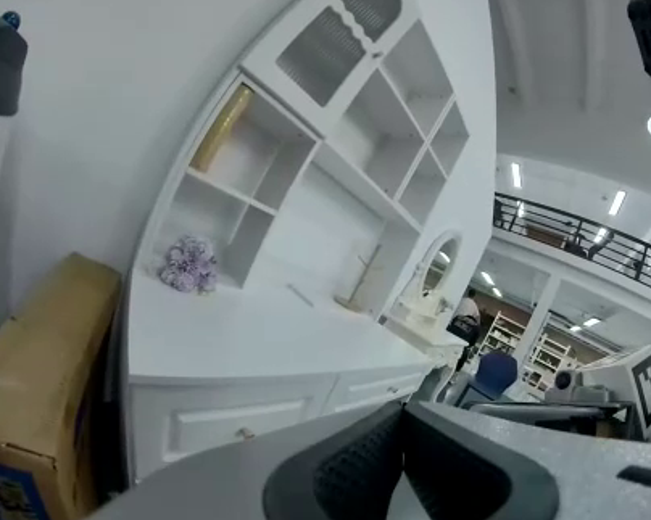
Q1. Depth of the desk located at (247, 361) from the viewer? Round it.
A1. ~41 centimeters

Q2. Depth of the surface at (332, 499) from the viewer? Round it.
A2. ~6 centimeters

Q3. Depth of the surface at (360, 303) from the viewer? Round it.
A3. ~124 centimeters

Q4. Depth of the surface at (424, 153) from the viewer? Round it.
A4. ~103 centimeters

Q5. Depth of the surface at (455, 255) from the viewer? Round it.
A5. ~198 centimeters

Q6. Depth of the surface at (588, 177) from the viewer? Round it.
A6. ~309 centimeters

